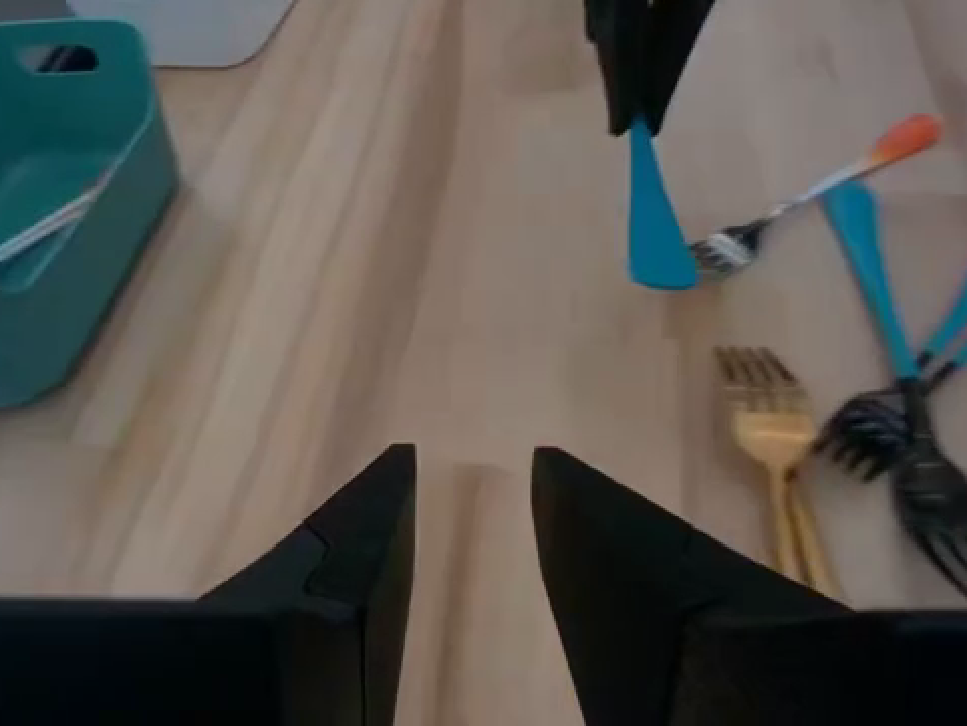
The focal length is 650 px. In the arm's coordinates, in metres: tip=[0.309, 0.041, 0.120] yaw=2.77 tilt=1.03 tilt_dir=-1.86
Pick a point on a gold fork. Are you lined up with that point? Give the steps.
Gold fork: pixel (768, 400)
Where the gripper would land, going straight down: (514, 675)
Offset right in the picture ≈ 0.099 m
Offset up in the picture ≈ 0.082 m
Picture right, in the arm's axes = (cos(yaw), sin(yaw)) = (cos(2.77), sin(2.77)) = (-0.932, 0.363)
Picture up, in the arm's axes = (-sin(yaw), cos(yaw)) = (-0.363, -0.932)
Move = offset right × picture right + offset up × picture up = 0.099 × (-0.932, 0.363) + 0.082 × (-0.363, -0.932) = (-0.122, -0.040) m
Target = tip + move = (0.309, 0.041) + (-0.122, -0.040) = (0.187, 0.001) m
Length of the move = √((-0.122)² + (-0.040)²) = 0.128 m
Lined up (within 0.02 m)? 0.128 ≥ 0.02, so no
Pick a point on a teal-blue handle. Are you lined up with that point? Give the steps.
Teal-blue handle: pixel (849, 202)
Where the gripper would land, going straight down: (514, 675)
Offset right in the picture ≈ 0.172 m
Offset up in the picture ≈ 0.192 m
Picture right, in the arm's axes = (cos(yaw), sin(yaw)) = (cos(2.77), sin(2.77)) = (-0.932, 0.363)
Picture up, in the arm's axes = (-sin(yaw), cos(yaw)) = (-0.363, -0.932)
Move = offset right × picture right + offset up × picture up = 0.172 × (-0.932, 0.363) + 0.192 × (-0.363, -0.932) = (-0.230, -0.117) m
Target = tip + move = (0.309, 0.041) + (-0.230, -0.117) = (0.079, -0.076) m
Length of the move = √((-0.230)² + (-0.117)²) = 0.258 m
Lined up (within 0.02 m)? 0.258 ≥ 0.02, so no
